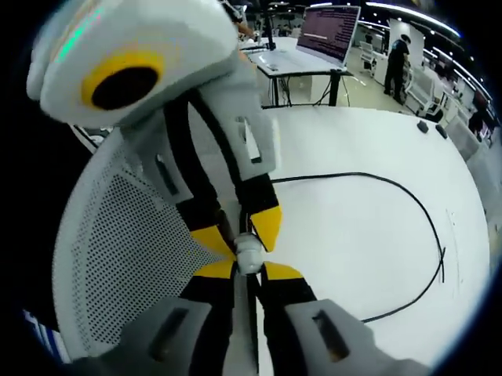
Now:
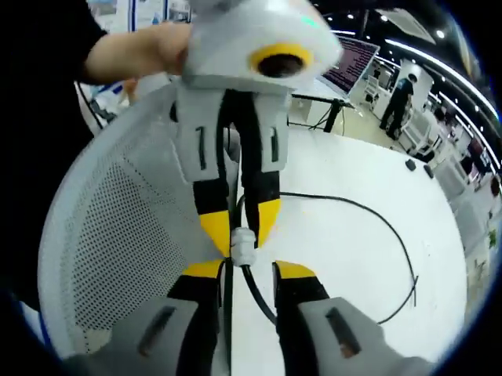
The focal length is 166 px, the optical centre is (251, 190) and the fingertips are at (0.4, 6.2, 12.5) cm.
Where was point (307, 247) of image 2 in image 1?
[328, 231]
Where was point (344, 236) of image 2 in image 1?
[366, 213]
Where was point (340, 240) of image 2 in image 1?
[362, 218]
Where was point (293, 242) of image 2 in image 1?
[312, 227]
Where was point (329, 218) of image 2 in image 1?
[348, 197]
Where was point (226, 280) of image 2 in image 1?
[244, 278]
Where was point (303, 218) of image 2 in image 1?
[319, 201]
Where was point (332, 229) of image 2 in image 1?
[353, 208]
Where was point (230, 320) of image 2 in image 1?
[255, 315]
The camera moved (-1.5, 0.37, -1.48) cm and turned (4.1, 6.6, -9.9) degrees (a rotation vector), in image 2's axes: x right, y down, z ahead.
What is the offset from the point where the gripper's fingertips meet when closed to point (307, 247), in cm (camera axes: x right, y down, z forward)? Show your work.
Match in image 1: (328, 231)
Lens distortion: small
With the camera's turn undone = (328, 231) rotated by (-4.1, -6.6, 9.9) degrees = (298, 253)
Disparity in x = 298 − 307 = -9 px, too small to triangulate
Depth ≈ 28.1 cm
Right of the camera ≈ 10.5 cm
Down from the camera ≈ 10.6 cm
From the fingertips = (right, down, depth) − fingertips = (10.5, 10.6, 28.1) − (0.4, 6.2, 12.5) = (10.1, 4.4, 15.6) cm
If I closed now, would that point be between the fingertips? no
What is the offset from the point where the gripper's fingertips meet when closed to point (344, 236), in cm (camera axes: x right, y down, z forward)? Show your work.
Match in image 1: (366, 213)
Lens distortion: too large to triangulate
Depth ≈ 29.6 cm
Right of the camera ≈ 19.4 cm
Down from the camera ≈ 9.6 cm
From the fingertips = (right, down, depth) − fingertips = (19.4, 9.6, 29.6) − (0.4, 6.2, 12.5) = (19.0, 3.4, 17.1) cm
If I closed now, would that point be between the fingertips? no
